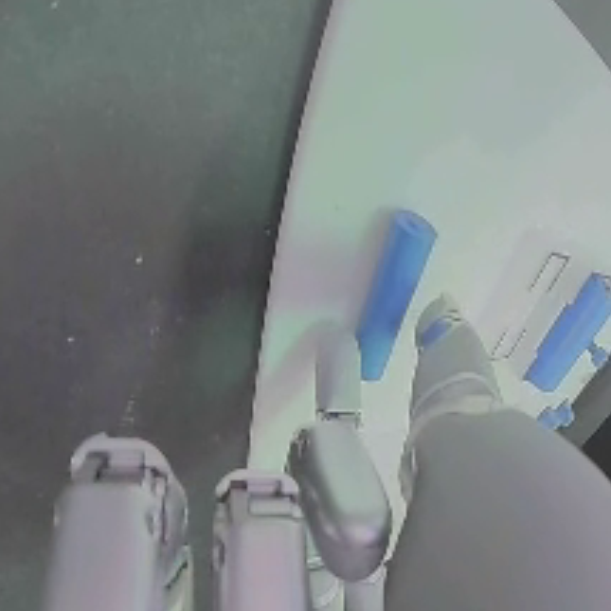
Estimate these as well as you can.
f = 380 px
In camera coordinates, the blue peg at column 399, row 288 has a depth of 0.114 m.
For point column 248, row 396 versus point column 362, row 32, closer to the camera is point column 362, row 32.
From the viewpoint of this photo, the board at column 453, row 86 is 0.101 m away.
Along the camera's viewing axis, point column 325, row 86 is 0.089 m out.
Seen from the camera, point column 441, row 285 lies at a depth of 0.147 m.
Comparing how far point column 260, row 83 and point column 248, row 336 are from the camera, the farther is point column 248, row 336.
